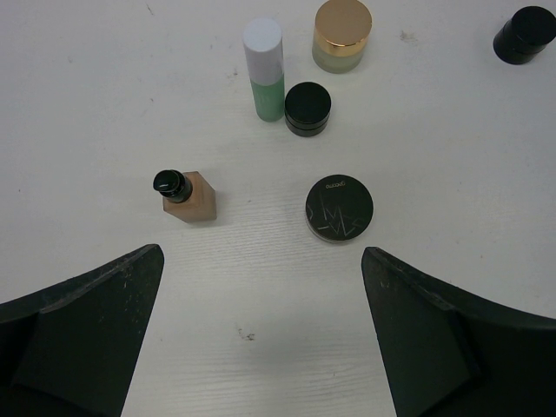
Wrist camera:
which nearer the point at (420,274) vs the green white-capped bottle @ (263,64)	the point at (420,274)
